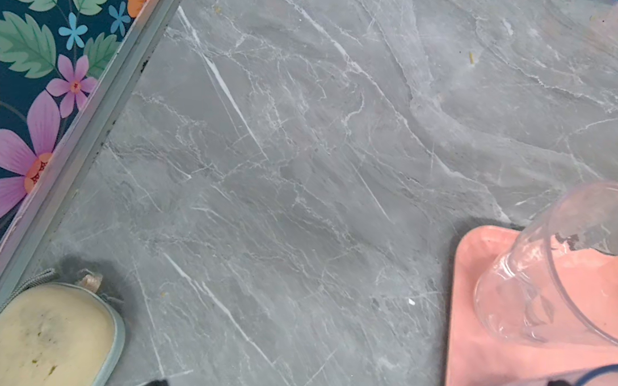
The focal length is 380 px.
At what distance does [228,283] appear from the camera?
32.0cm

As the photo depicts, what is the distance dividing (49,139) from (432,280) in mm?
386

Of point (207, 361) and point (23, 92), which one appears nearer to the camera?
point (207, 361)

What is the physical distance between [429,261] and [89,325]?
249 millimetres

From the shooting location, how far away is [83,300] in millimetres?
281

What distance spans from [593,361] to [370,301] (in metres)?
0.19

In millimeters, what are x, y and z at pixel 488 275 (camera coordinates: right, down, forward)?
(137, 59, 273)

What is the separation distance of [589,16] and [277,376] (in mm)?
519

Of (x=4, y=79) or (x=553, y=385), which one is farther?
(x=4, y=79)

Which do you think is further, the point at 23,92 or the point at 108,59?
the point at 108,59

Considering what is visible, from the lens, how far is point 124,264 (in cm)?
33.2

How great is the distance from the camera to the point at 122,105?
0.40 meters

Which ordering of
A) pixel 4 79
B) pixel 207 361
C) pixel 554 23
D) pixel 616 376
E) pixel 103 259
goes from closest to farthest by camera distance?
pixel 616 376 → pixel 207 361 → pixel 103 259 → pixel 4 79 → pixel 554 23

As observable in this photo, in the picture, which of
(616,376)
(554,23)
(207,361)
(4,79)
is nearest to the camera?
(616,376)

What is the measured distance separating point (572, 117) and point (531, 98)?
47 mm

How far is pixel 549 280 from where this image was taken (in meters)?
0.17

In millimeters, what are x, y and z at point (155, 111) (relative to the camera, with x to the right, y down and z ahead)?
(-142, -73, 389)

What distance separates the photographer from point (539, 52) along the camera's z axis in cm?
40.5

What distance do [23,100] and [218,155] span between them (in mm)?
176

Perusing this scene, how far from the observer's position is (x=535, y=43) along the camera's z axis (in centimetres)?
41.0

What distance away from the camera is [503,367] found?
0.28 meters

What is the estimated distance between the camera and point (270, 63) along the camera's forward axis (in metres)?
0.41

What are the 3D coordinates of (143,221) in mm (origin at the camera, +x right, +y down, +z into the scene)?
(-134, 22, 345)
